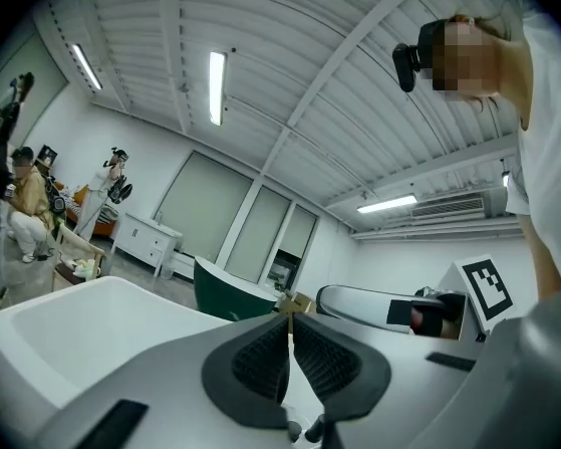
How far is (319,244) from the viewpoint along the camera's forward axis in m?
3.696

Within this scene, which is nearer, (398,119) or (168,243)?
(398,119)

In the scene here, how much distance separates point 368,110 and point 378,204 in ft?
4.994

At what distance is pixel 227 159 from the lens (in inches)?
130.42

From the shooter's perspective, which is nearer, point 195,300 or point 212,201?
point 195,300

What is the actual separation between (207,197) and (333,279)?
3.653 m

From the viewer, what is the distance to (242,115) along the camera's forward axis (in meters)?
2.196

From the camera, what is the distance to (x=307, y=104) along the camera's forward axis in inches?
61.20

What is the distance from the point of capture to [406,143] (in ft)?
4.833

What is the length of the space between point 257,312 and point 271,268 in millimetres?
1763

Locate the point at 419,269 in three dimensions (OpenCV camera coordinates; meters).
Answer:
(2.769, 0.843, 2.251)

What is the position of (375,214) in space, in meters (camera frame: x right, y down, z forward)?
(2.201, -0.268, 3.159)

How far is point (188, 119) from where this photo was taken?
2518 millimetres

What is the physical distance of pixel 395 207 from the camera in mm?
2608

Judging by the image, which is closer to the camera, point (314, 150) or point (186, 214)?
point (314, 150)

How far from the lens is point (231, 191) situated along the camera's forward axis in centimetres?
330.6

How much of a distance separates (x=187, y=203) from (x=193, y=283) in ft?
5.421

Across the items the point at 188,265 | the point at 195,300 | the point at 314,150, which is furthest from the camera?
the point at 188,265

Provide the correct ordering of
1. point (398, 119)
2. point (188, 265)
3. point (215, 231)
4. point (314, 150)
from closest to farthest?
point (398, 119), point (314, 150), point (188, 265), point (215, 231)

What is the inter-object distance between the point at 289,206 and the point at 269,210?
512 millimetres

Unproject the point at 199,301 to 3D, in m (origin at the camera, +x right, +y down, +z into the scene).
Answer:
(-1.002, 0.919, 1.593)

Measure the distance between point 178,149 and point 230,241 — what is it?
7.897 feet

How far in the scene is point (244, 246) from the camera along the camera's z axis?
3.212m
